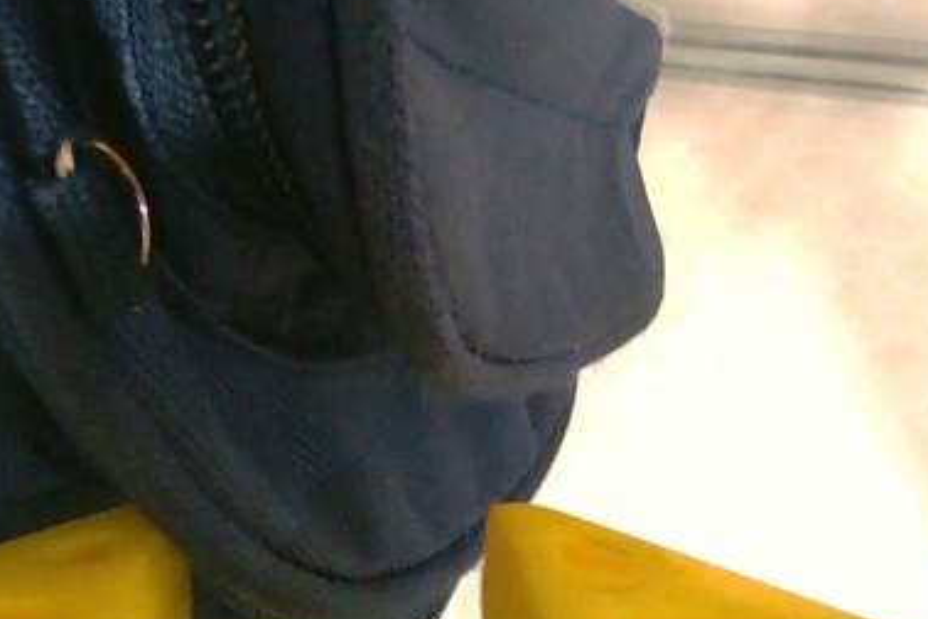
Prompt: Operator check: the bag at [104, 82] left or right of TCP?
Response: Left.

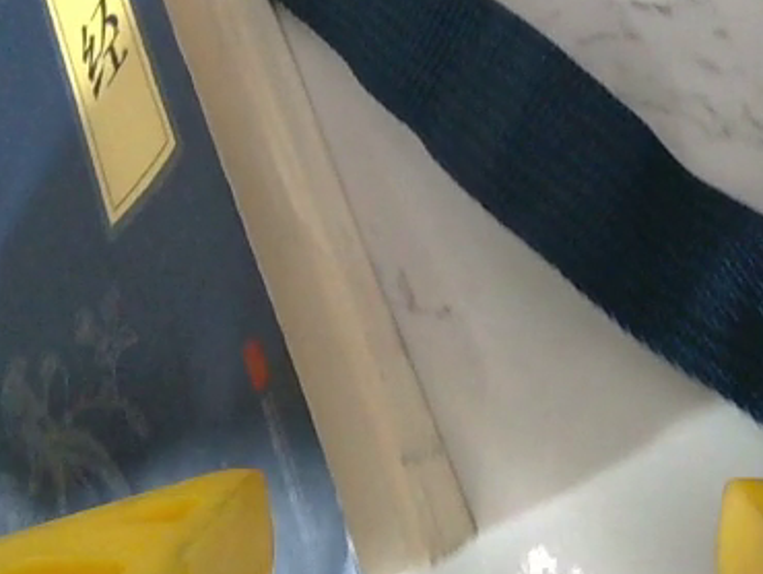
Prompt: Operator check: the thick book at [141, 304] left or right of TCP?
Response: Left.

